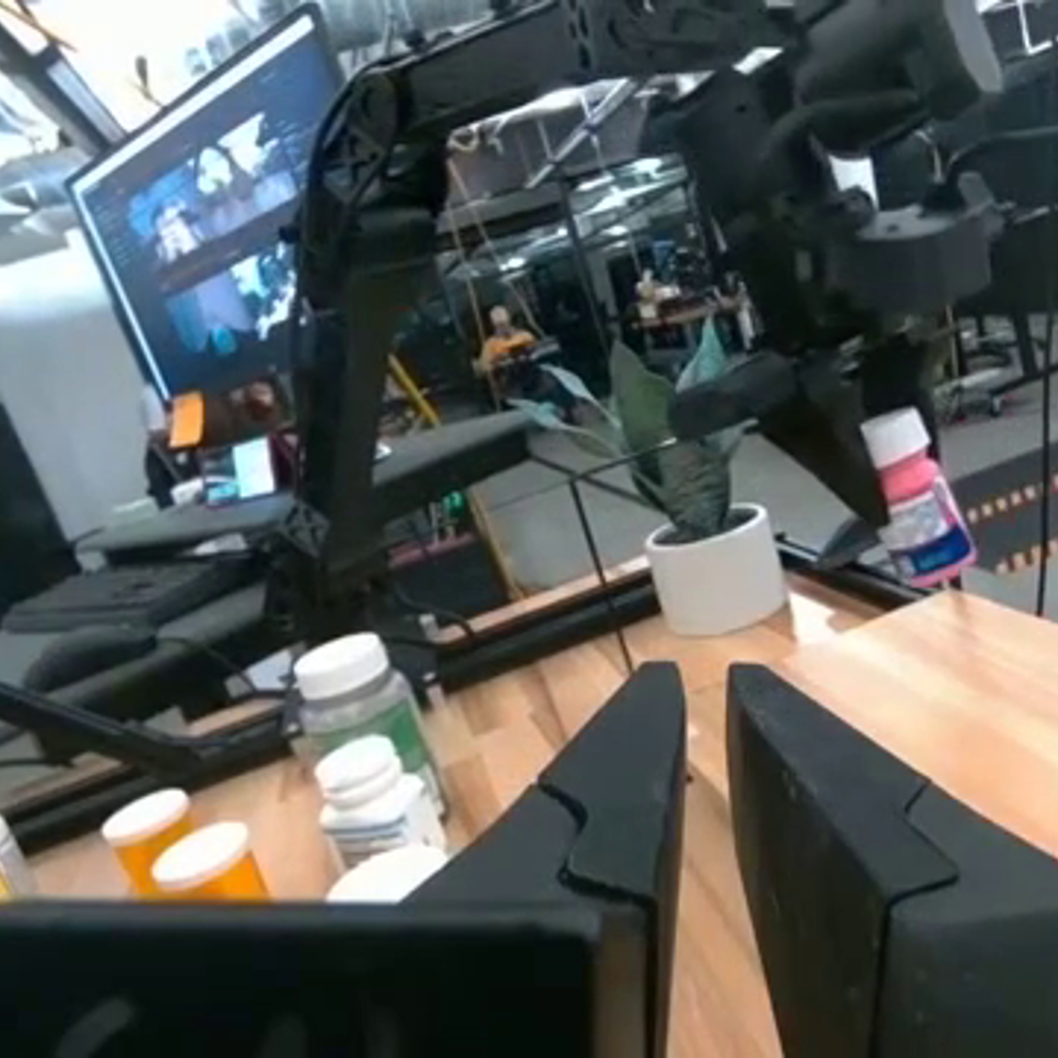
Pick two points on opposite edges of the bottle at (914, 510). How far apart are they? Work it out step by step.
True size ~ 8.5 cm
Opposite edges: (877, 415), (943, 582)
Apparent size = sqrt((943 - 877)**2 + (582 - 415)**2) = 180 px
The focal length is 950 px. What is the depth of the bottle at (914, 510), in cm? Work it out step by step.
Depth = focal length * true size / apparent size = 950 * 8.5 / 180 = 44.9 cm
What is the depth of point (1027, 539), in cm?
271.8
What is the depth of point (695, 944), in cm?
38.9
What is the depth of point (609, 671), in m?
0.707
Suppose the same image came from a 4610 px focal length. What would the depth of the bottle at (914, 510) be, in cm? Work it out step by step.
Depth = focal length * true size / apparent size = 4610 * 8.5 / 180 = 217.7 cm
